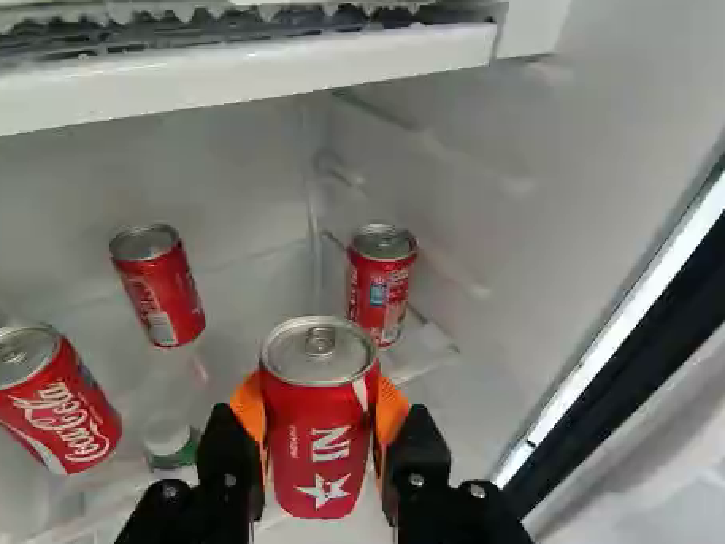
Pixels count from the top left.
estimated depth of the red aluminium drink can at (319, 427): 15cm
the frosty white compartment lip at (194, 83) z distance from camera: 14cm
camera depth of the spot at (625, 48): 20cm
viewer distance to the spot at (8, 181): 32cm
estimated depth of the spot at (154, 427): 30cm
